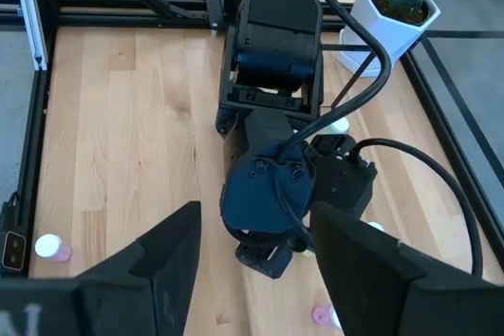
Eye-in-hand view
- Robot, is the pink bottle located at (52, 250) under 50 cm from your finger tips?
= yes
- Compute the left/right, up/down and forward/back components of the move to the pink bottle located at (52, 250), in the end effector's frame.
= left: 21.4 cm, then down: 16.6 cm, then forward: 20.5 cm
